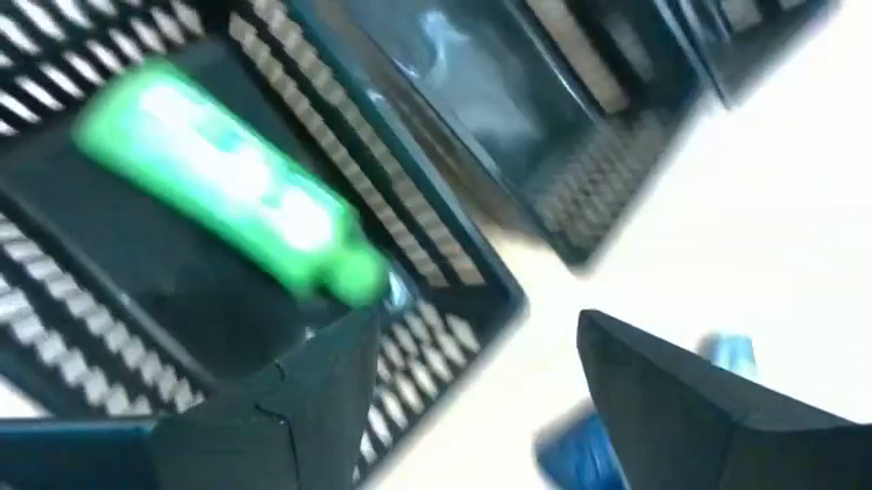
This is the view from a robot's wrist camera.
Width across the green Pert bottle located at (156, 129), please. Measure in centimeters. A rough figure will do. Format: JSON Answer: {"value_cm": 3}
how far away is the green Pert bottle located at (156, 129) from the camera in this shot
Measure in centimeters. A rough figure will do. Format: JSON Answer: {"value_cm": 13}
